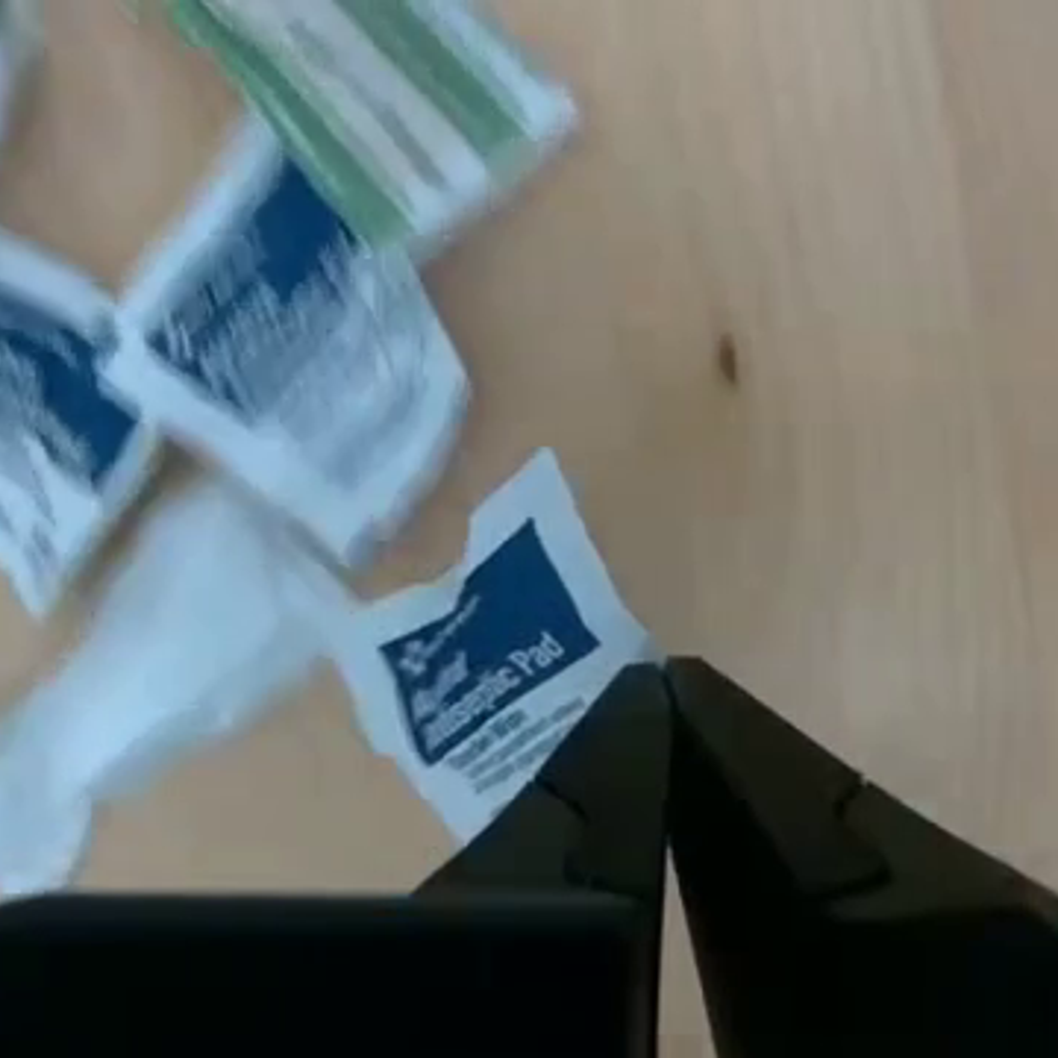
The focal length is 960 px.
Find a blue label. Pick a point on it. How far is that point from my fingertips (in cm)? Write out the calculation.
Where the fingertips would meet: at (668, 698), depth ≈ 10.9 cm
Blue label: at (480, 668), depth ≈ 14.7 cm
Ahead = object depth − fingertip depth = 14.7 − 10.9 = 3.8 cm
Right of the fingertips ≈ -2.5 cm
Down from the fingertips ≈ 0.2 cm
Straight-line distance = √(ahead² + right² + down²) = √(3.8² + (-2.5)² + 0.2²) = 4.6 cm
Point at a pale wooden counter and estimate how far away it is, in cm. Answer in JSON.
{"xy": [1033, 354], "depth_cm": 13.0}
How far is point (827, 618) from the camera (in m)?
0.14
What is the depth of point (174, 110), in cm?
12.7
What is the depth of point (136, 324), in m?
0.13
